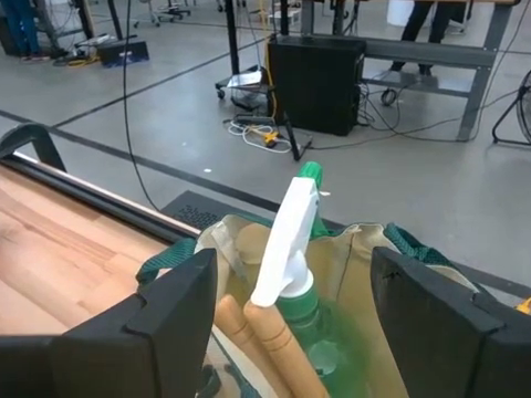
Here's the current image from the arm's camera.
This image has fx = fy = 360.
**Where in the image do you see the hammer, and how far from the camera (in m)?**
I can't answer that: there isn't a hammer in the photo.

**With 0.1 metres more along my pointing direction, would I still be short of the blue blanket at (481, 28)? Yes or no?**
I don't see a blue blanket.

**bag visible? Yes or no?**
Yes

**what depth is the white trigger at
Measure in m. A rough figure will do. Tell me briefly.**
The depth is 0.19 metres.

